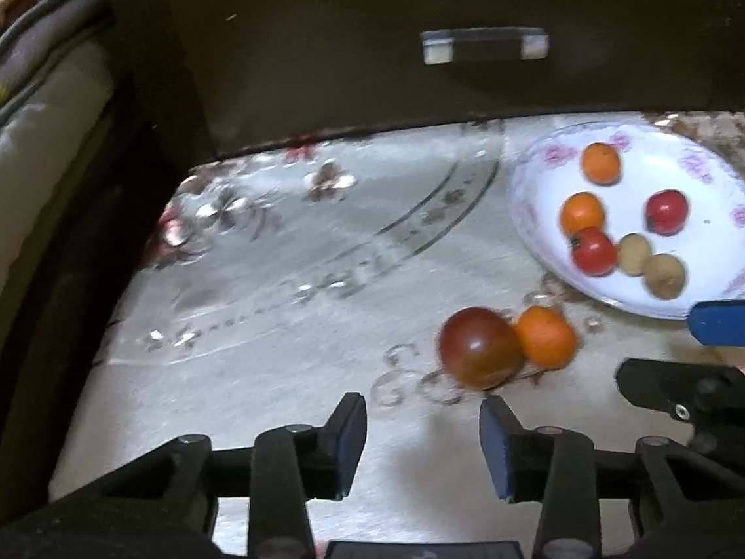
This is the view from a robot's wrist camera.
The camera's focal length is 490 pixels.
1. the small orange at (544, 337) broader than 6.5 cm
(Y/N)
N
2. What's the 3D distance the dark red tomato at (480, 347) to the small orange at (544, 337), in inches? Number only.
1.4
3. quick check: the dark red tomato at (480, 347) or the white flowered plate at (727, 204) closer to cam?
dark red tomato
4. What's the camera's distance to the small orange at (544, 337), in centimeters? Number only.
24.2
